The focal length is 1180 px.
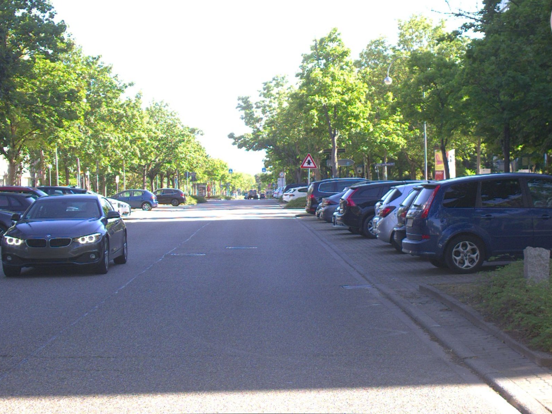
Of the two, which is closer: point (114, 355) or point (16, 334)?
point (114, 355)

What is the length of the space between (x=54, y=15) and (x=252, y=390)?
45.8 metres

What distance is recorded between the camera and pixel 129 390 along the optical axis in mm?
8899

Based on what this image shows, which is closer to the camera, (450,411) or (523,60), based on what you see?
(450,411)

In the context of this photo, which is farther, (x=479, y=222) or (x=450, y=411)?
(x=479, y=222)

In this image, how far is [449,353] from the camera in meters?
10.9

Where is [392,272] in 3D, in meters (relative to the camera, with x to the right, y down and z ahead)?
(2.00, 1.12, 20.31)

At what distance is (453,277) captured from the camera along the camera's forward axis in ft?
61.9

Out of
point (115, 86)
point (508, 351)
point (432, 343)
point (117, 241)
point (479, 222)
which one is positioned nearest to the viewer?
point (508, 351)

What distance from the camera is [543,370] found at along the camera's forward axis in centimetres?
950

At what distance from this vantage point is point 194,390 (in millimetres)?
8988

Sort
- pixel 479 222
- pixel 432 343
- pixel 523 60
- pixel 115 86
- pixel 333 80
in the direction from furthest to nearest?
pixel 115 86 > pixel 333 80 > pixel 523 60 > pixel 479 222 > pixel 432 343

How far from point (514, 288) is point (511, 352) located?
117 inches

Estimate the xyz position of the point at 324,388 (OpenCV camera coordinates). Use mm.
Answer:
(373, 1381, 9069)

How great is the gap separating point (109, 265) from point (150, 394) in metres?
12.3

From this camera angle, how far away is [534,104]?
40401 mm

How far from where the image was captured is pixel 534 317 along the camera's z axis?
1090 centimetres

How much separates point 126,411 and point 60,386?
1.17 metres

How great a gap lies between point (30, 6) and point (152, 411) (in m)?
45.2

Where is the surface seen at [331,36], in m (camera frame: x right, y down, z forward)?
(2.82, -8.57, 59.85)

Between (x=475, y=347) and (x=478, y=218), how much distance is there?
824cm

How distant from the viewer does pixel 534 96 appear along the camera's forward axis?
40.8m

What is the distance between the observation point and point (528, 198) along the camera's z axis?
19.2m
